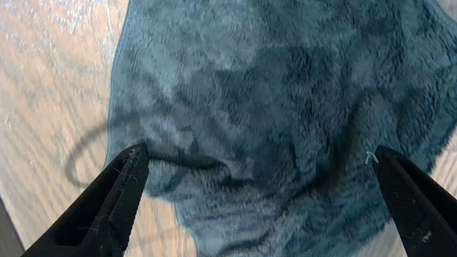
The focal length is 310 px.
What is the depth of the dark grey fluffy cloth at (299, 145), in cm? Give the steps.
True size ≈ 20.9 cm
Opposite edges: (109, 145), (444, 145)
Apparent size = 444 - 109 = 335 px
Depth = focal length · true size / apparent size = 310 · 20.9 / 335 = 19.3 cm
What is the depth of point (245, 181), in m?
0.206
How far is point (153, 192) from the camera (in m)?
0.218
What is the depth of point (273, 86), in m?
0.176
